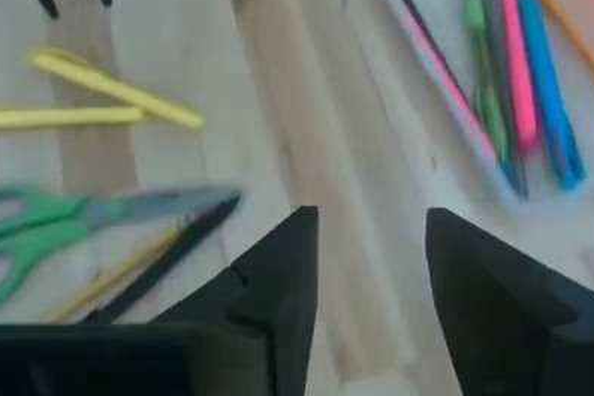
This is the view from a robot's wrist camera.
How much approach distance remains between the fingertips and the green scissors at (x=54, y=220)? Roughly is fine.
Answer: That'd be 16 centimeters.
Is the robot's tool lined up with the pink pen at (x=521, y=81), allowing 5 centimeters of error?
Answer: No
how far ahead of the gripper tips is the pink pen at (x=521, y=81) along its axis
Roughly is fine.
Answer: Around 20 centimeters to go.
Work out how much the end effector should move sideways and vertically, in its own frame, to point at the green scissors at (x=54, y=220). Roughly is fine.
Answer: Move 18 centimeters left and 9 centimeters down.
